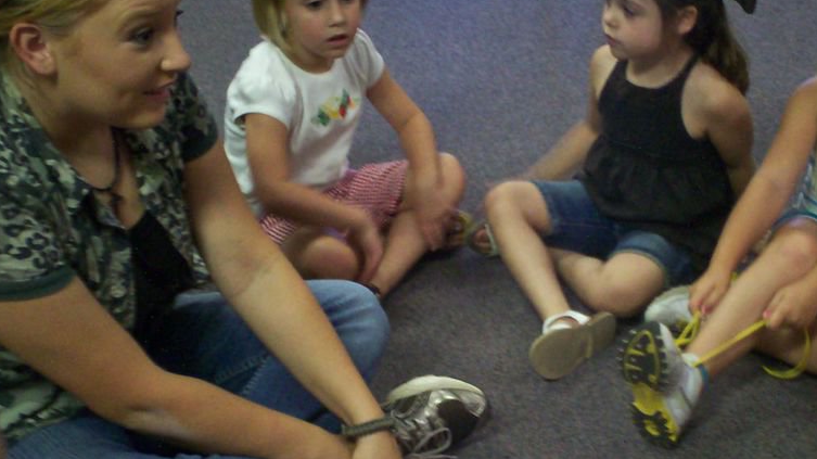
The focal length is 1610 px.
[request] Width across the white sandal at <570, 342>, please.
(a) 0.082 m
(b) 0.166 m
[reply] (a) 0.082 m
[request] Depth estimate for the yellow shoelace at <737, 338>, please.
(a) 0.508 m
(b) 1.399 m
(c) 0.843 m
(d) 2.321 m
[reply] (d) 2.321 m
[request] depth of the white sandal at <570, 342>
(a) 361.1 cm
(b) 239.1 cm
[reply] (b) 239.1 cm
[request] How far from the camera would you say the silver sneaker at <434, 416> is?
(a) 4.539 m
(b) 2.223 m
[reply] (b) 2.223 m
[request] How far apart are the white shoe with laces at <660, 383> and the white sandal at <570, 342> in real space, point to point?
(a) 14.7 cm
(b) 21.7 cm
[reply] (b) 21.7 cm
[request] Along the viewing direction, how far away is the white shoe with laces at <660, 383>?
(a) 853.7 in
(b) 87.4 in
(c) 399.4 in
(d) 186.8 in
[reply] (b) 87.4 in
